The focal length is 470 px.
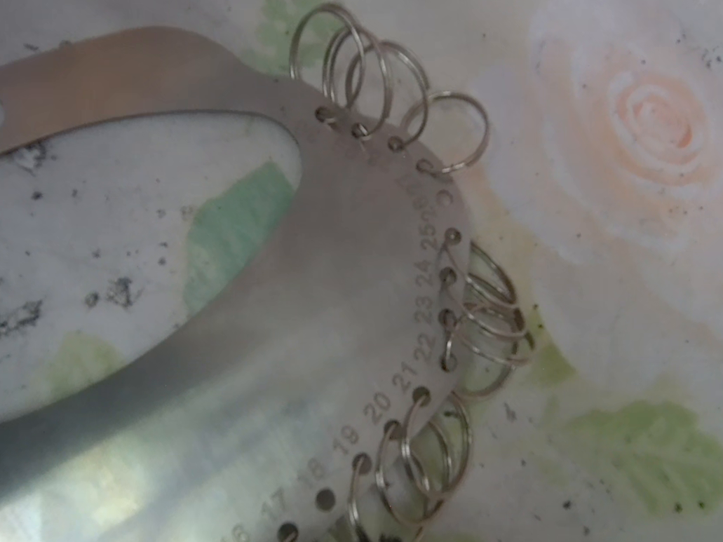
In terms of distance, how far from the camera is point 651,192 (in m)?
0.140

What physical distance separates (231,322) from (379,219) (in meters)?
0.042

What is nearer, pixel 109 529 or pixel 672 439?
pixel 109 529

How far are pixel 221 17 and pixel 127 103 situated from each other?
1.26 inches

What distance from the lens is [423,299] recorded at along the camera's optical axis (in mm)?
116

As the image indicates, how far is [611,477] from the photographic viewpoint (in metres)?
0.120

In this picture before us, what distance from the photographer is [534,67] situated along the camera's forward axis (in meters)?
0.141

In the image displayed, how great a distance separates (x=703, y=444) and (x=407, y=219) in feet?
0.334

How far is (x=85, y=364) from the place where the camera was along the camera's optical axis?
10.3 cm

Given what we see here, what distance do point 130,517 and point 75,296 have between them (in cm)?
4.5

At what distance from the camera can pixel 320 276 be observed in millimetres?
114

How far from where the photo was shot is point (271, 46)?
4.97 inches

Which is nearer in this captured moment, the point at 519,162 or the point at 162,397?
the point at 162,397

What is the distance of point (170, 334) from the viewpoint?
107 millimetres

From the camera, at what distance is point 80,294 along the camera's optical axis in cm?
10.5

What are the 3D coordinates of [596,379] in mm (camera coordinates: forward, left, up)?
(125, -64, -28)

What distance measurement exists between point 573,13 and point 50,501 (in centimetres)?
18.1

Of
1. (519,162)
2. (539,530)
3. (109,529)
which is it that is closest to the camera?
(109,529)

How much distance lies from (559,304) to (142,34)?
0.409 ft

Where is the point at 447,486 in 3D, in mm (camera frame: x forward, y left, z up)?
(111, -21, -49)

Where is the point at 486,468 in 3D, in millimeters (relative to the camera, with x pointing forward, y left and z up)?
(114, -31, -46)

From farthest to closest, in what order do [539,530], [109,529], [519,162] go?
[519,162]
[539,530]
[109,529]
